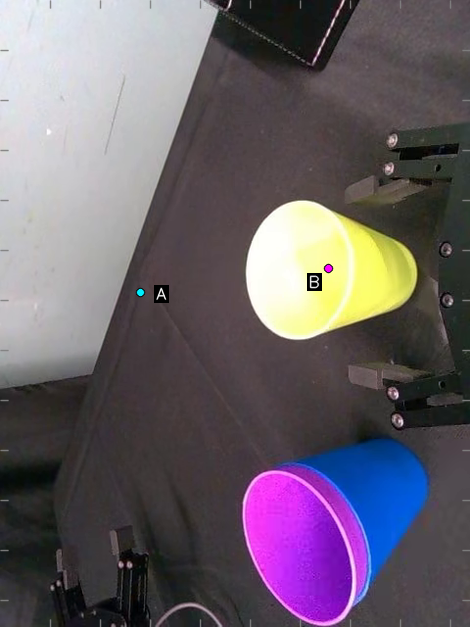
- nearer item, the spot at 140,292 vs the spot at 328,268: spot at 328,268
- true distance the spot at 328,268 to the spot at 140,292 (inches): 11.6
